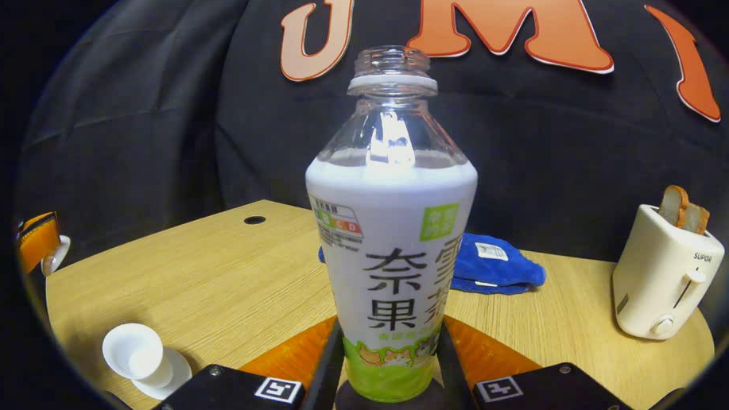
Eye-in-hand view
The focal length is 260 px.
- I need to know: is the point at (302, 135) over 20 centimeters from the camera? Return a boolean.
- True
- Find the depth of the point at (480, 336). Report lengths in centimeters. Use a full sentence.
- The estimated depth of the point at (480, 336) from the camera is 10.5 centimeters.
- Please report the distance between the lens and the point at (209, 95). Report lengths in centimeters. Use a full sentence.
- Looking through the camera, the point at (209, 95) is about 68.1 centimeters away.
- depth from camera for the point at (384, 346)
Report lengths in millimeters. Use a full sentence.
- The camera is separated from the point at (384, 346) by 96 millimeters.
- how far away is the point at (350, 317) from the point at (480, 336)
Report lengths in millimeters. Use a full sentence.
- The segment joining the point at (480, 336) and the point at (350, 317) has a length of 70 millimeters.
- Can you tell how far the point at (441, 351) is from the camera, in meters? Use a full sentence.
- The camera sees the point at (441, 351) at a depth of 0.106 meters.
